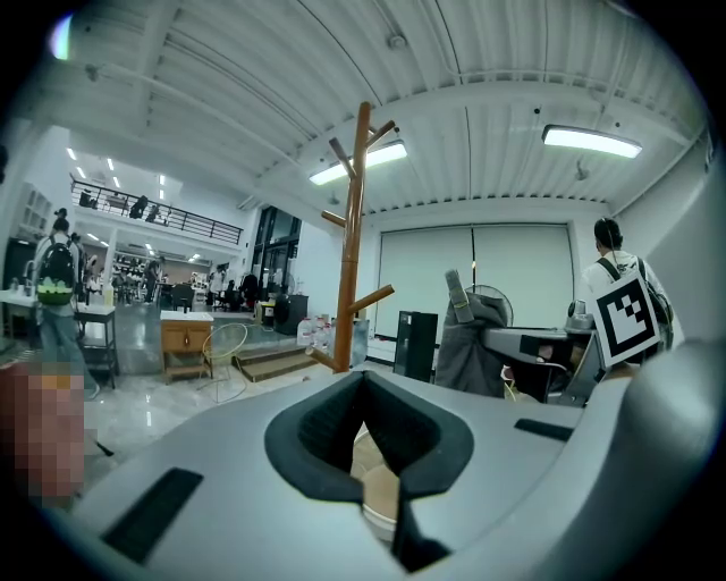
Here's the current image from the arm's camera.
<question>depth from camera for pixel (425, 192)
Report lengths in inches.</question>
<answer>108.9 inches</answer>
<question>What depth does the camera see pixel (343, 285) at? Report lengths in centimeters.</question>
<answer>33.2 centimeters</answer>
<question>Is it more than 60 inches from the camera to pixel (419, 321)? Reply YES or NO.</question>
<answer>YES</answer>
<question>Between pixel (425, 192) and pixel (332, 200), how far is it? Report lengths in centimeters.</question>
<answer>166.6 centimeters</answer>
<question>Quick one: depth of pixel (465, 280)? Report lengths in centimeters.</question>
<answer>292.7 centimeters</answer>
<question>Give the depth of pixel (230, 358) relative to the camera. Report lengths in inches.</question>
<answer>94.9 inches</answer>
